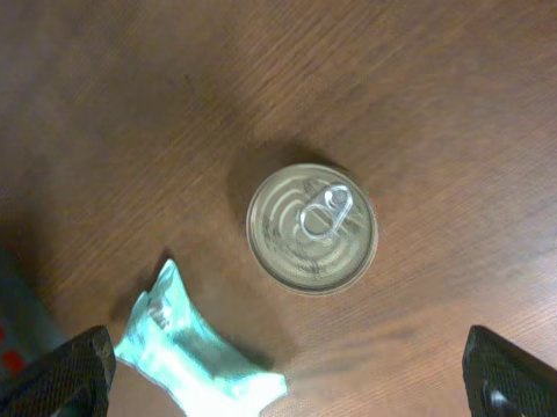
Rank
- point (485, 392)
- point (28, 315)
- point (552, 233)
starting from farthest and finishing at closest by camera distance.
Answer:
1. point (28, 315)
2. point (552, 233)
3. point (485, 392)

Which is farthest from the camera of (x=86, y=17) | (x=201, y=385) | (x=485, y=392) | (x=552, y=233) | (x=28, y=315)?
(x=28, y=315)

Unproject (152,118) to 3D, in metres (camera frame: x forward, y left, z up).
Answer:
(0.272, 0.090, 0.064)

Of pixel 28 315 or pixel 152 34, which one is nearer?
pixel 152 34

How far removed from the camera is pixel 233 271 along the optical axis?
27.2cm

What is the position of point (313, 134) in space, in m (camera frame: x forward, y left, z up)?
(0.237, -0.022, 0.047)

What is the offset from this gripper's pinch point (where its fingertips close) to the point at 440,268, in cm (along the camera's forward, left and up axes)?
(13.2, -9.6, -0.2)

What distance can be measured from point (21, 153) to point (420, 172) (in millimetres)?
313

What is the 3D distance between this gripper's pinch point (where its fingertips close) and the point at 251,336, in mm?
193

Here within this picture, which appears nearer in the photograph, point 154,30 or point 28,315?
point 154,30

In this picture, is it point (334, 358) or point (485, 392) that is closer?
point (485, 392)

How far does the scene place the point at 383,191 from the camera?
23.0cm

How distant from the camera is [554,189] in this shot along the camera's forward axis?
0.658 feet

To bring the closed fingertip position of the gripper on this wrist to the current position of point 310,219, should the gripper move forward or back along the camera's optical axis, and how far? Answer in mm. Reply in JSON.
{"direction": "forward", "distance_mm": 119}

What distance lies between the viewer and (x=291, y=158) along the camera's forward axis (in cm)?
24.4

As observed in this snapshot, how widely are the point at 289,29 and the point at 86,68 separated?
158 millimetres

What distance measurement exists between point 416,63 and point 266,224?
0.127 m

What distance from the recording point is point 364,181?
0.761 ft

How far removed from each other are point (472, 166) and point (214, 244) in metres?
0.177

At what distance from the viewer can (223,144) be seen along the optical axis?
258mm

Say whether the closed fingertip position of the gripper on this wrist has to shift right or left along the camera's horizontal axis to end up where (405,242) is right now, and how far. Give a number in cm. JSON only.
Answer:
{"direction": "right", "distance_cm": 7.6}

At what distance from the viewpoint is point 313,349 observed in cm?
26.3

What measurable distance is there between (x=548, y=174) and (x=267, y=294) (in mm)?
188

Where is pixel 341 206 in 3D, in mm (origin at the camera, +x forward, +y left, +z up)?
(207, -35, 1)

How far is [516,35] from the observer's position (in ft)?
0.636

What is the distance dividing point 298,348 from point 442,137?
0.170 metres

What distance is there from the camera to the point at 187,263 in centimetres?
28.4
